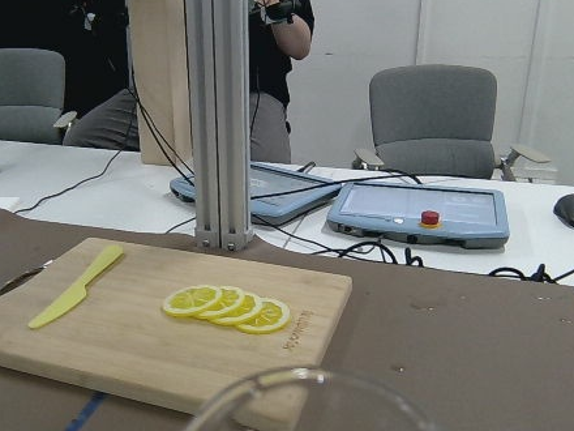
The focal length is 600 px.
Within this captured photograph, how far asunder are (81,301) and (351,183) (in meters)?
0.730

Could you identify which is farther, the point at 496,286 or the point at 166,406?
the point at 496,286

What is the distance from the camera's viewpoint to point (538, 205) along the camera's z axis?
1.191m

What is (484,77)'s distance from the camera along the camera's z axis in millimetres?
2080

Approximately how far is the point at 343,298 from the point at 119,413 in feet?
0.807

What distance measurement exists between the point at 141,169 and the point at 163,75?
0.223m

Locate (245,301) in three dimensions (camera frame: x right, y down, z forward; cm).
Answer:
(-4.0, 8.2, 57.6)

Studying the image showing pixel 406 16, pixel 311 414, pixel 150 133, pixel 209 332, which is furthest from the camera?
pixel 406 16

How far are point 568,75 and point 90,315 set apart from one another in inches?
90.26

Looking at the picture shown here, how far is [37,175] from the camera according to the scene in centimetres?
135.9

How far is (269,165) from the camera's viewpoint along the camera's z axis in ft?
4.387

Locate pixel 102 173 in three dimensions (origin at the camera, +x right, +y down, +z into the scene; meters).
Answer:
(-0.430, -0.099, 1.383)

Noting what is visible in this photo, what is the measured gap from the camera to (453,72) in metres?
2.068

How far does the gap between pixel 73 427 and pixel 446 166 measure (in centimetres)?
181.7

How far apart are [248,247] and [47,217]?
1.861 ft

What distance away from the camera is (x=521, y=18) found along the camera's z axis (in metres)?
2.338

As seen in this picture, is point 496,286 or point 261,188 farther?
point 261,188

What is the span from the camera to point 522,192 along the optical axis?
126.2 centimetres

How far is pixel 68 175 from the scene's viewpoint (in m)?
1.361

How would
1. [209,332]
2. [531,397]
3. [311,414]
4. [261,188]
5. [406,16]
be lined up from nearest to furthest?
[311,414] < [531,397] < [209,332] < [261,188] < [406,16]

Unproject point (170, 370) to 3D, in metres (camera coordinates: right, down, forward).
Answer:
(-0.095, 0.127, 0.488)

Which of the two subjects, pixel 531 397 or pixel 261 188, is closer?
pixel 531 397

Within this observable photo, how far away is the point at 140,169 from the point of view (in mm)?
1405
